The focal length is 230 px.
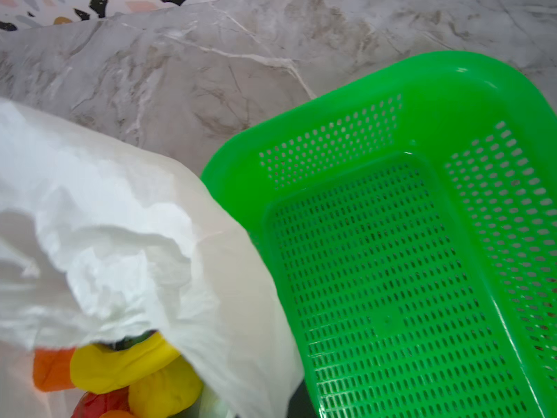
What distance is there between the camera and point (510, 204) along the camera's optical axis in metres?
0.183

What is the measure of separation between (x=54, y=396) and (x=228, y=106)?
0.371 meters

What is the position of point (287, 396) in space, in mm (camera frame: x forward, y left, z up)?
(64, -2, -48)

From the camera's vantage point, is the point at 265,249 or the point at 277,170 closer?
the point at 277,170

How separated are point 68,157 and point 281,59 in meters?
0.305

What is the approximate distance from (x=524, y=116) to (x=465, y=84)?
42 mm

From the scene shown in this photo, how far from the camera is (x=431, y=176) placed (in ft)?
0.805

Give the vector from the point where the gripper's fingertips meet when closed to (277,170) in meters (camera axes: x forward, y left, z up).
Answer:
(0.141, -0.001, 0.086)

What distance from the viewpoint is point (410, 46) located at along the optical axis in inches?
11.07

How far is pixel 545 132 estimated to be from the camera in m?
0.153

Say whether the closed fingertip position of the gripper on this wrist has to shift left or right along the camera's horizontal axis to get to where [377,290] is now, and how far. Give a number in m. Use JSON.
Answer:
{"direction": "right", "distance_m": 0.104}

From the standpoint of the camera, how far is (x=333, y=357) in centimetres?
24.3

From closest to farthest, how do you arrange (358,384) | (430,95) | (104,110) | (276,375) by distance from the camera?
(276,375)
(430,95)
(358,384)
(104,110)

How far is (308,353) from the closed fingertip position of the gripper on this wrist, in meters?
0.179

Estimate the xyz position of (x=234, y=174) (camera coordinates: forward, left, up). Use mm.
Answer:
(210, 39, 29)

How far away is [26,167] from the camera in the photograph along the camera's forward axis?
81 mm

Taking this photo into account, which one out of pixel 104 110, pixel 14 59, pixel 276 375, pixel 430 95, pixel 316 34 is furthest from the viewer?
pixel 14 59

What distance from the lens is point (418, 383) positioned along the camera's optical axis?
221mm

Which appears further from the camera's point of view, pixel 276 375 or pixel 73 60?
pixel 73 60

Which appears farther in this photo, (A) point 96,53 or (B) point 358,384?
(A) point 96,53

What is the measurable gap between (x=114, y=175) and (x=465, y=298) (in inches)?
11.37

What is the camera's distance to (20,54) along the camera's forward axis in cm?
44.3

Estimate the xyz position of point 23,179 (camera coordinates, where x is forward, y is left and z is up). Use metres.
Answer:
(0.082, 0.091, 0.010)

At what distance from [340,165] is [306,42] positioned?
176 millimetres

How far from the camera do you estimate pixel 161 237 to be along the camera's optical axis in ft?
0.262

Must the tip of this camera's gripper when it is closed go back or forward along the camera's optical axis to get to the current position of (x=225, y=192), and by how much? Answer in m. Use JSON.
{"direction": "forward", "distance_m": 0.115}

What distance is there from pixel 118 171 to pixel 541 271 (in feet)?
0.894
